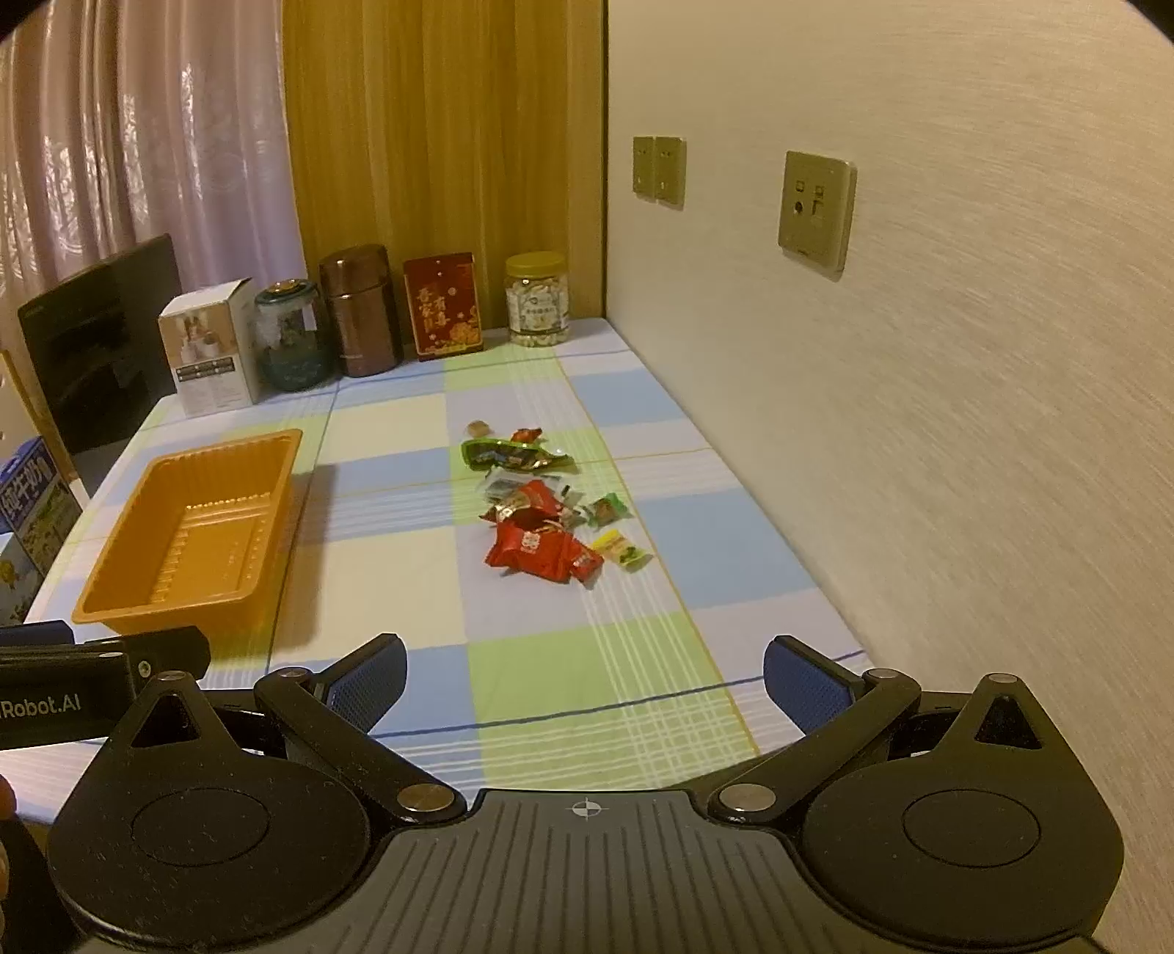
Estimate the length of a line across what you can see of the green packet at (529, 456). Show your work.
Actual size ≈ 11.7 cm
Edges: (461, 453), (571, 458)
Apparent size = √((571 − 461)² + (458 − 453)²) = 110 px
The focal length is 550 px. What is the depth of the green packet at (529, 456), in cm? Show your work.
Distance from the camera = focal length × actual size / apparent size = 550 × 11.7 / 110 = 58.5 cm
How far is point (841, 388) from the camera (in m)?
0.379
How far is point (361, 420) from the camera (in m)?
0.695
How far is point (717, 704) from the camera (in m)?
0.362
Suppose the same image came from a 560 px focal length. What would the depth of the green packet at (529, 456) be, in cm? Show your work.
Distance from the camera = focal length × actual size / apparent size = 560 × 11.7 / 110 = 59.6 cm
